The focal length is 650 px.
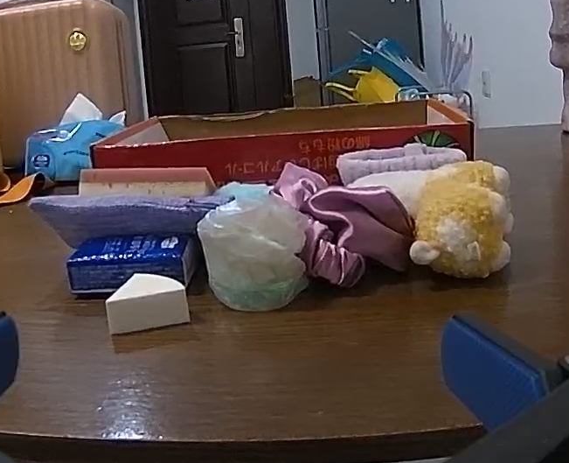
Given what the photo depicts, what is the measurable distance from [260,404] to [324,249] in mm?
127

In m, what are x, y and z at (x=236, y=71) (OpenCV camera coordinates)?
(-0.373, -1.253, 5.001)

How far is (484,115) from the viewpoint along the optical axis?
2.20 m

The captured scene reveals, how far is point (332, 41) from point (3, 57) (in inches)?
104.59

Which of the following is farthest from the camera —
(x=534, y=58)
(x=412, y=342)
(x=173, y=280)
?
(x=534, y=58)

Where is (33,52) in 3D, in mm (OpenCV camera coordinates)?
(-345, -242, 825)

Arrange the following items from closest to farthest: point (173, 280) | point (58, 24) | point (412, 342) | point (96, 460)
point (96, 460)
point (412, 342)
point (173, 280)
point (58, 24)

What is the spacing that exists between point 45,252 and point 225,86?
4.70 meters

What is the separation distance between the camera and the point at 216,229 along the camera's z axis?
357 mm

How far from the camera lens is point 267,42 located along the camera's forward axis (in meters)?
4.94

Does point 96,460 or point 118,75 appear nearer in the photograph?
point 96,460

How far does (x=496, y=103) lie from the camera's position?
2.05 meters

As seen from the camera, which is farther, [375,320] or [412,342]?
[375,320]

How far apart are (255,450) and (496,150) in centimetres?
62.1

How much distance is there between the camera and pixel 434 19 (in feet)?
9.37

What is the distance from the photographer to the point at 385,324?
1.088 ft

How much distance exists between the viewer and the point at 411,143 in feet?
1.71

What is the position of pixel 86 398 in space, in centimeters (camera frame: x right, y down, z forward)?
(-8.6, 7.5, 27.2)

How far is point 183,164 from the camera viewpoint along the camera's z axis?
53.9cm

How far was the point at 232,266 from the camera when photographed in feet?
1.16

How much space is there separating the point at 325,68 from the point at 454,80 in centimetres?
90.8

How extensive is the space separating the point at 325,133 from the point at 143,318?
0.812 feet

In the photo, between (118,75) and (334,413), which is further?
(118,75)
